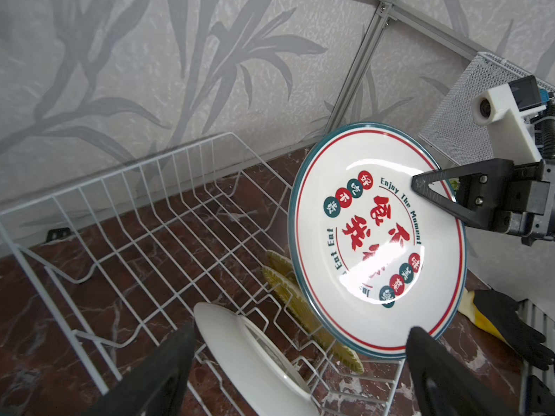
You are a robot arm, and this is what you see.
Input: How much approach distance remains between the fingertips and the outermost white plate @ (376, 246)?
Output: 12.3 centimetres forward.
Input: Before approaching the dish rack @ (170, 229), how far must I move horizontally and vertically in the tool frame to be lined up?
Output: To center the dish rack @ (170, 229) on the tool axis, the gripper moves 23.5 centimetres to the left and 14.3 centimetres down.
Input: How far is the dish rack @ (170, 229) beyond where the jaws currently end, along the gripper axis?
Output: Estimated 30.6 centimetres.
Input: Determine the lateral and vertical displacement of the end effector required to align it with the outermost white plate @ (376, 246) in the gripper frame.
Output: To line the gripper up with the outermost white plate @ (376, 246) in its own frame, it should move 7.3 centimetres to the right and 4.7 centimetres down.
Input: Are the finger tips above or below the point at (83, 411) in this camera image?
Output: In the camera image, the finger tips are above the point at (83, 411).
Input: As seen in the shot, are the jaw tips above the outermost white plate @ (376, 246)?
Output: No.
